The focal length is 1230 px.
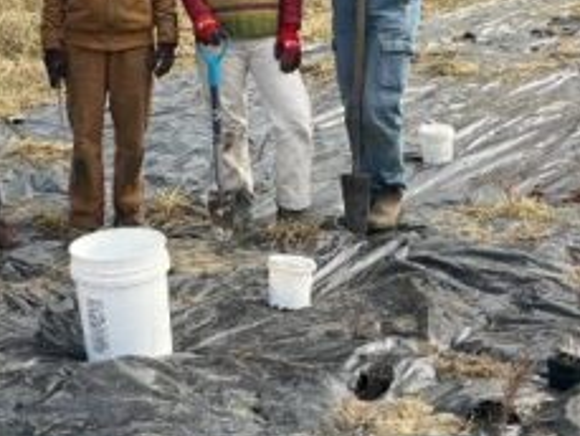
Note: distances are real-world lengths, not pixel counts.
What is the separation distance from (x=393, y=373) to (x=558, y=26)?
531 cm

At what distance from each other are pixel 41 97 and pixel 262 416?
4.05 meters

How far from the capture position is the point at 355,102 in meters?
4.32

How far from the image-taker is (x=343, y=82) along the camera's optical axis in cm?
438

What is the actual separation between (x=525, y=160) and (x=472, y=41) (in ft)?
8.29

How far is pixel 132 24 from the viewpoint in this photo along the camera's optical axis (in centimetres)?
413

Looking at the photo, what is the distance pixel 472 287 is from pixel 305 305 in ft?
1.70

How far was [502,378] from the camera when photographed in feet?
10.2

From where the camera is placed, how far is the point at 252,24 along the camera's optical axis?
421 centimetres

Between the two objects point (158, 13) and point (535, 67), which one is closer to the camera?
point (158, 13)

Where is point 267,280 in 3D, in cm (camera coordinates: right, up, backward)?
(-8, -18, -378)

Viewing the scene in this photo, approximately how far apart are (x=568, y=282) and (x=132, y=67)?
1.55 metres

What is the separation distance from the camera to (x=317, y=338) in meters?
3.33

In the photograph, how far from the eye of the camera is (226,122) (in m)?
4.37

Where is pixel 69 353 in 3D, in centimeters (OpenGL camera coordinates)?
(-57, -35, -319)

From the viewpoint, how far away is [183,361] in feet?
10.1

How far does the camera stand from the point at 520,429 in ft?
9.12

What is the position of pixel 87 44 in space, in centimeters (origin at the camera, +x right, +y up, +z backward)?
(-69, 59, -414)

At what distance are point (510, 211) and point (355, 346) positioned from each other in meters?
1.45
